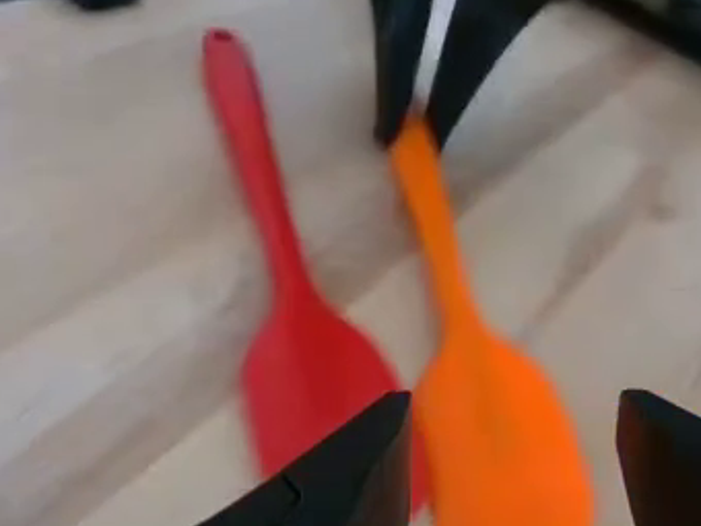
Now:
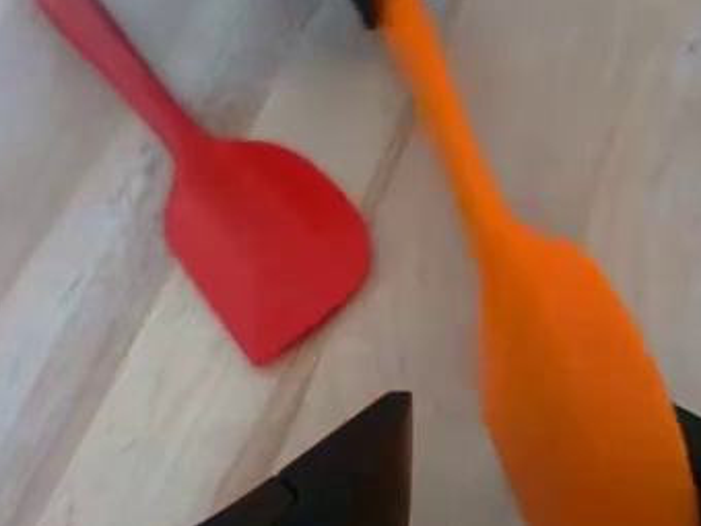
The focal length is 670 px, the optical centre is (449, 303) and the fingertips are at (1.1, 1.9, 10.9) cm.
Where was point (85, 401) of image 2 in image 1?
[85, 489]
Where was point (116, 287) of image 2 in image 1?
[167, 384]
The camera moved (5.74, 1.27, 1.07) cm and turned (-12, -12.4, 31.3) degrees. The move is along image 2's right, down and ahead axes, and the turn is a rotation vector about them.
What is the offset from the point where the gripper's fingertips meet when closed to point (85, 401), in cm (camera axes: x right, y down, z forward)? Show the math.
Same point in image 1: (85, 489)
Lens distortion: small
Corrected for the turn = (85, 489) rotated by (12, 12.4, -31.3) degrees = (356, 447)
Parallax in x = 356 - 85 = 271 px
Pixels from centre = 356 - 449 = -93 px
Depth = (focal length * move right - pixels from centre * move ahead) / parallax = (670 * 5.74 - (-93) * 1.07) / 271 = (3845.8 - (-99.51)) / 271 = 3945.31 / 271 = 14.6 cm
Right of the camera = (x - centre x) * depth / focal length = (85 - 449) * 14.6 / 670 = -7.9 cm
Down from the camera = (y - centre y) * depth / focal length = (401 - 303) * 14.6 / 670 = 2.1 cm
Offset = (right, down, depth) - fingertips = (-7.9, 2.1, 14.6) - (1.1, 1.9, 10.9) = (-9.0, 0.2, 3.7) cm
If I closed now, would that point be between the fingertips? no
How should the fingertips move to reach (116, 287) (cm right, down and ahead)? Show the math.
Same point in image 1: (167, 384)
Lens distortion: small
Corrected for the turn = (167, 384) rotated by (12, 12.4, -31.3) degrees = (363, 336)
Parallax in x = 363 - 116 = 247 px
Pixels from centre = 363 - 449 = -86 px
Depth = (focal length * move right - pixels from centre * move ahead) / parallax = (670 * 5.74 - (-86) * 1.07) / 247 = (3845.8 - (-92.02)) / 247 = 3937.82 / 247 = 15.9 cm
Right of the camera = (x - centre x) * depth / focal length = (116 - 449) * 15.9 / 670 = -7.9 cm
Down from the camera = (y - centre y) * depth / focal length = (287 - 303) * 15.9 / 670 = -0.4 cm
Offset = (right, down, depth) - fingertips = (-7.9, -0.4, 15.9) - (1.1, 1.9, 10.9) = (-9.0, -2.3, 5.0) cm
If I closed now, would that point be between the fingertips? no
